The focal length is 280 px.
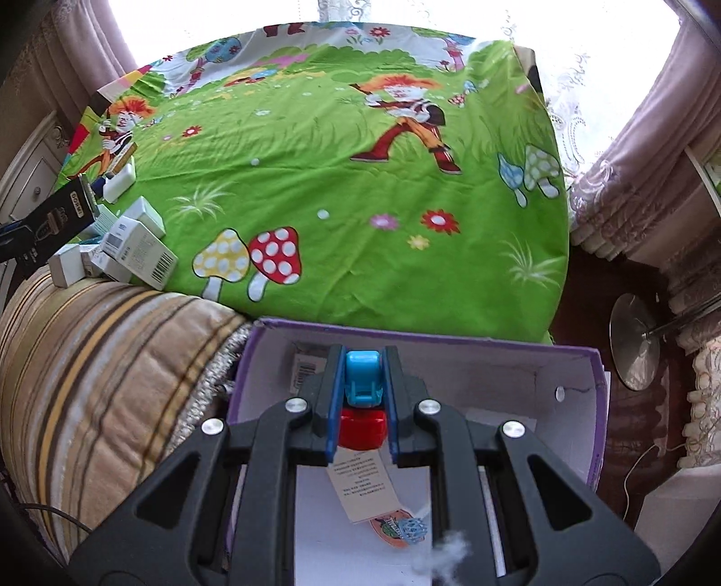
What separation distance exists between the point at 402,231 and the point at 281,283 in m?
0.114

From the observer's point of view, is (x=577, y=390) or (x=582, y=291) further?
(x=582, y=291)

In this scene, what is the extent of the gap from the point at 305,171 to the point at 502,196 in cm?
20.6

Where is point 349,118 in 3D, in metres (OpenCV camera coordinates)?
(-0.020, -0.211, 0.318)

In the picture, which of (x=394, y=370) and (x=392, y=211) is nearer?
(x=394, y=370)

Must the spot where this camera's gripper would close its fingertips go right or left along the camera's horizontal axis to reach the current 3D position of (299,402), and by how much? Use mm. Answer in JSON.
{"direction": "left", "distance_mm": 22}

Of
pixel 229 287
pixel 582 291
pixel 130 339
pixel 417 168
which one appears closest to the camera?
pixel 130 339

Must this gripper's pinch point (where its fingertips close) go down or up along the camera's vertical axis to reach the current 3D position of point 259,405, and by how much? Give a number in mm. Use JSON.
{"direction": "down", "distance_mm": 72}

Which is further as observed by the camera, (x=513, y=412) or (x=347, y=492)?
(x=513, y=412)

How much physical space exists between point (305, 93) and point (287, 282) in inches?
12.74

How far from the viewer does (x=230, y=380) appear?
18.3 centimetres

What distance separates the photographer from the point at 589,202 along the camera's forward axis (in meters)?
0.659

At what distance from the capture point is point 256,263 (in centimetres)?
23.2

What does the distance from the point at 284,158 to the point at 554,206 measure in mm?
295

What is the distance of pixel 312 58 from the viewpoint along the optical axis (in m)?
0.423

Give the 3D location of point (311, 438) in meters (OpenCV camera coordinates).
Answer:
(-0.015, 0.045, 0.069)

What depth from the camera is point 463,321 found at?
0.205 metres

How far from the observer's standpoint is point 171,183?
0.937 ft

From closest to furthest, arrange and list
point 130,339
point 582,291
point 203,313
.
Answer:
point 130,339, point 203,313, point 582,291

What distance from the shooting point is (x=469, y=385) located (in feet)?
0.815

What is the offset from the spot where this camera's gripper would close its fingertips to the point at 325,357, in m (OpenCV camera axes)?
(-0.039, 0.037, 0.127)

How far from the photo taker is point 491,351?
0.208 meters

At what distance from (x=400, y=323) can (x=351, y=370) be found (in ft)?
0.320

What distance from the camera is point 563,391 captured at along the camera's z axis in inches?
8.77

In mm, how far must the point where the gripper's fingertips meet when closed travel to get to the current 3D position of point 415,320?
86

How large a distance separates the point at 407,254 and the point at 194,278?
197 millimetres

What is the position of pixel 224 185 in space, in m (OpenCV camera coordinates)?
(-0.160, -0.107, 0.273)
